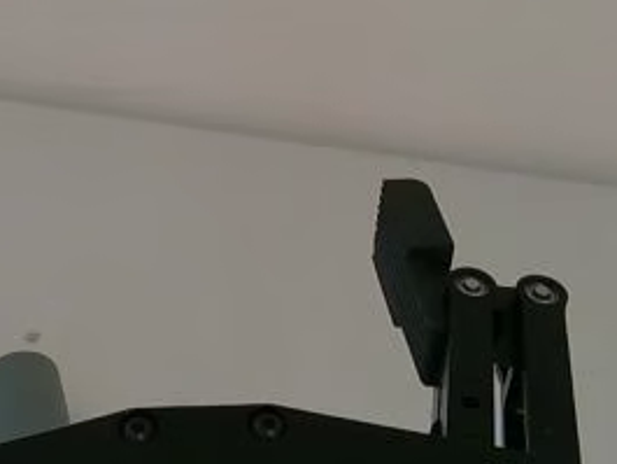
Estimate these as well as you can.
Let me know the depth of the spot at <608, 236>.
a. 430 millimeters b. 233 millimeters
a
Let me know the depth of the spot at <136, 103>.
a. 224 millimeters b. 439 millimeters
b
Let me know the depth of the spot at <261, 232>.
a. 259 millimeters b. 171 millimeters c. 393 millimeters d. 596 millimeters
c
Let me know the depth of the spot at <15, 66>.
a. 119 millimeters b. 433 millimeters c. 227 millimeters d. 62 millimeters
b
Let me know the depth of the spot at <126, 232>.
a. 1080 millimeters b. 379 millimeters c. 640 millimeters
b
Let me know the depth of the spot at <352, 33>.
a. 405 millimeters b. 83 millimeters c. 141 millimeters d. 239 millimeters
a
